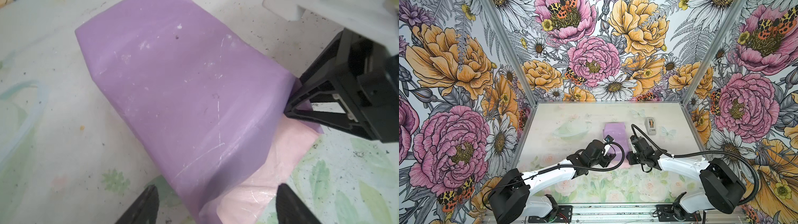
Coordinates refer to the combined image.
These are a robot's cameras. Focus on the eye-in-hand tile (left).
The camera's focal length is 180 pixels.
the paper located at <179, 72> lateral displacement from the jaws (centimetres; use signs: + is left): 3.5
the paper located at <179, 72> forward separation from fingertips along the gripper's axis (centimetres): 10.3
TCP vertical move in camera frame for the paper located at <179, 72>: up
